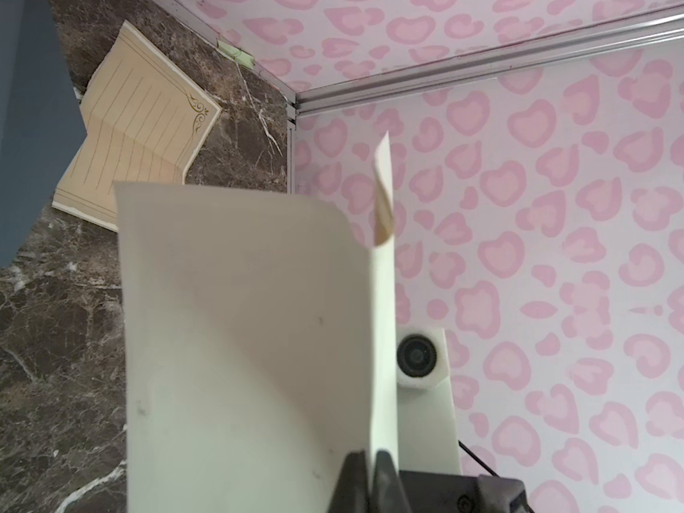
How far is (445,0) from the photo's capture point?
509mm

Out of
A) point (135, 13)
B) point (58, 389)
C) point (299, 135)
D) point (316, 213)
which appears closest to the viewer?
point (316, 213)

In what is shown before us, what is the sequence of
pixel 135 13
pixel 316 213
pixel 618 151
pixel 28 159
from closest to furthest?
pixel 316 213
pixel 28 159
pixel 135 13
pixel 618 151

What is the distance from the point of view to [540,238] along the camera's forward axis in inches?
23.72

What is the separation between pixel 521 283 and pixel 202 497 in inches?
23.41

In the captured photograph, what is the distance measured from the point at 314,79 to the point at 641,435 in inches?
28.89

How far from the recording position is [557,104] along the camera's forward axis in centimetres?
59.1

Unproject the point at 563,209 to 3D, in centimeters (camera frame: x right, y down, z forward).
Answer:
(34.1, -6.8, 58.8)

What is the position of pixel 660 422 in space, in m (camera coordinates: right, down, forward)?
(0.443, 0.216, 0.529)

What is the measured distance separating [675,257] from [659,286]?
0.139 ft

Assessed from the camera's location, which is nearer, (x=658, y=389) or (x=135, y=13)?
(x=135, y=13)

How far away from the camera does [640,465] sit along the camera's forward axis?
540 millimetres

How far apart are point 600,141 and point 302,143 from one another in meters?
0.52

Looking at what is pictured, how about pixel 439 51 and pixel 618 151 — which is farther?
pixel 439 51

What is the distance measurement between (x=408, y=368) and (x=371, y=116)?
1.989ft

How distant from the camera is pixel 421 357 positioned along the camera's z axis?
20.9cm

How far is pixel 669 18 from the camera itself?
1.655 feet

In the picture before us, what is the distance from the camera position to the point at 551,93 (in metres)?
0.59

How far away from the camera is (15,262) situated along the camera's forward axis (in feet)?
1.15

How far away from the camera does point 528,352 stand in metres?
0.61

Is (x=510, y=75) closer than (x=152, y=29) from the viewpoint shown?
No

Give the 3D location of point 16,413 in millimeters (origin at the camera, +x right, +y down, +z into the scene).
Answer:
(-264, 119, 349)

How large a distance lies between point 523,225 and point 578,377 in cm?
22.7
